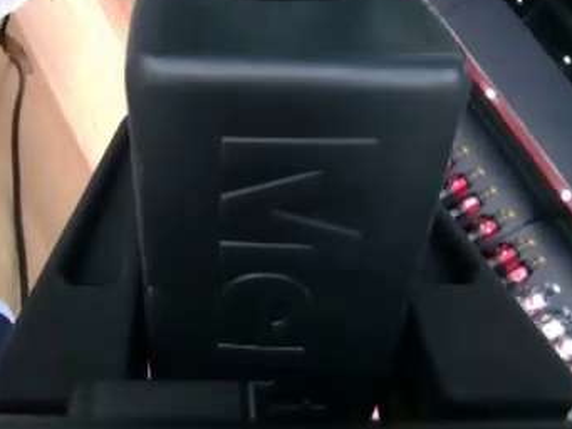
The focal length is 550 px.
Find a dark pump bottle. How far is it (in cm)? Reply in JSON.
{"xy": [299, 82], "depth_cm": 5.3}
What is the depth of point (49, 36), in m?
0.558
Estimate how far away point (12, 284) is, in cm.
30.3
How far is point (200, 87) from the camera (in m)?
0.053
